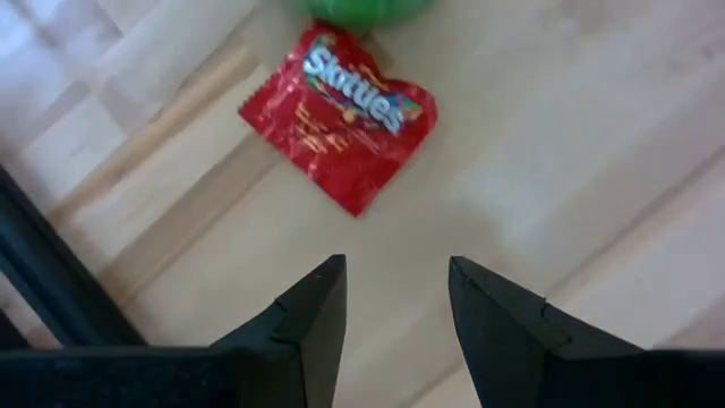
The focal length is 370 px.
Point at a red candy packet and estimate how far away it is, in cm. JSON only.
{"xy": [348, 119], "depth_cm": 18.3}
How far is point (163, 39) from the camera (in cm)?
19.7
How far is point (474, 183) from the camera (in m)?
0.19
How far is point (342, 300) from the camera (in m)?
0.09
